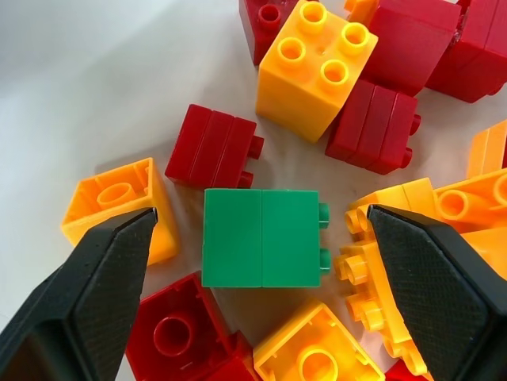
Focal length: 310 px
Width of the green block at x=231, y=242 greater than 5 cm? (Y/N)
N

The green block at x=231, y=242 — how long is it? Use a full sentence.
Lengthwise, the green block at x=231, y=242 comes in at around 3.1 cm.

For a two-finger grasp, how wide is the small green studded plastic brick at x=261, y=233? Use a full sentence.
The small green studded plastic brick at x=261, y=233 measures 3.7 cm across.

